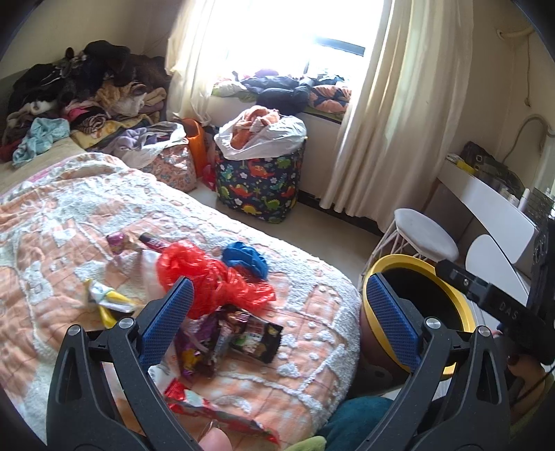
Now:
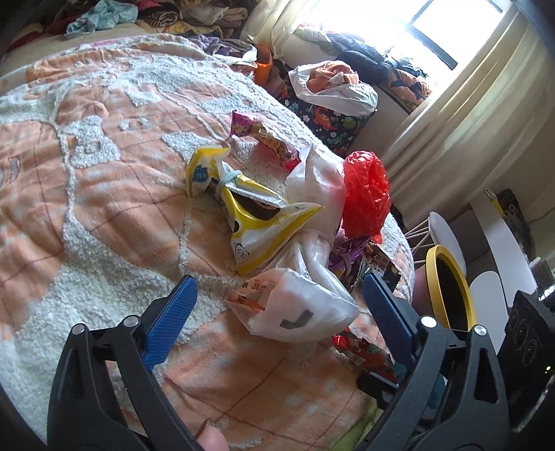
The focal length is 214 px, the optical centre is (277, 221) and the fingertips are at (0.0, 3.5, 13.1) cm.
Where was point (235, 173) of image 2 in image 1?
[105, 291]
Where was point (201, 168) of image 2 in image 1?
[90, 293]
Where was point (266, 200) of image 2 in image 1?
[119, 308]
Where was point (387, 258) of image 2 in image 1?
[263, 320]
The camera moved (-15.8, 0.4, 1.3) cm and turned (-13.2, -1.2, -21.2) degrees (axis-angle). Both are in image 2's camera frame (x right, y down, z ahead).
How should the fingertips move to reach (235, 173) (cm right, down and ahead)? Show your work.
Match in image 1: (105, 291)
Lens distortion: too large to triangulate
Depth by eye: about 16.0 cm
Right of the camera = (x - centre x) * depth / focal length = (235 - 277) * 16.0 / 214 = -3.1 cm
Down from the camera = (y - centre y) * depth / focal length = (173 - 221) * 16.0 / 214 = -3.6 cm
From the fingertips = (right, down, depth) - fingertips = (-3.1, -3.6, 16.0) - (0.0, 3.5, 13.1) = (-3.1, -7.1, 2.9) cm
Between the fingers? no
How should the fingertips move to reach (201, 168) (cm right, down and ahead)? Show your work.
Match in image 1: (90, 293)
Lens distortion: too large to triangulate
Depth by eye: about 15.6 cm
Right of the camera: about -5.9 cm
Down from the camera: about -4.1 cm
From the fingertips = (right, down, depth) - fingertips = (-5.9, -4.1, 15.6) - (0.0, 3.5, 13.1) = (-5.9, -7.6, 2.5) cm
Between the fingers? no
